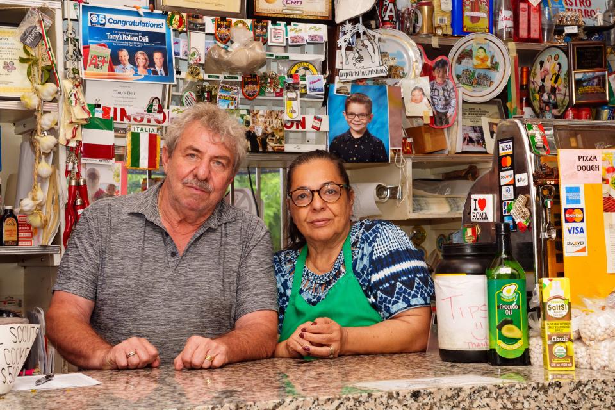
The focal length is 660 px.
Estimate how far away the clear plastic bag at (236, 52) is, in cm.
306.6
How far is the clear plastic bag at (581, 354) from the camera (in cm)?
144.2
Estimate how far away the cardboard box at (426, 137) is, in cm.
347.1
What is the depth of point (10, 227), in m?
2.71
